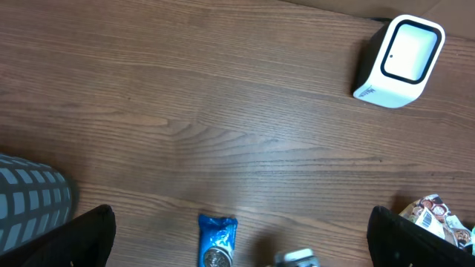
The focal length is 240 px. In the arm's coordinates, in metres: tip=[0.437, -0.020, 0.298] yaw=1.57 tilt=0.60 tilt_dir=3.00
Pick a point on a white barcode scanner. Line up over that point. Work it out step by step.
White barcode scanner: at (404, 47)
Spot straight below the gripper: (219, 180)
Gap right in the image ≈ 0.273 m
Gap up in the image ≈ 0.201 m
Image right, in the arm's axes = (cos(yaw), sin(yaw)) = (cos(1.57), sin(1.57)) = (0.001, 1.000)
Image up, in the arm's axes = (-sin(yaw), cos(yaw)) = (-1.000, 0.001)
Move = gap right × image right + gap up × image up = 0.273 × (0.001, 1.000) + 0.201 × (-1.000, 0.001) = (-0.201, 0.273) m
Target = tip + move = (0.437, -0.020) + (-0.201, 0.273) = (0.236, 0.253) m
Distance to move = √((-0.201)² + 0.273²) = 0.339 m
Lined up already (within 0.02 m)? 0.339 ≥ 0.02, so no
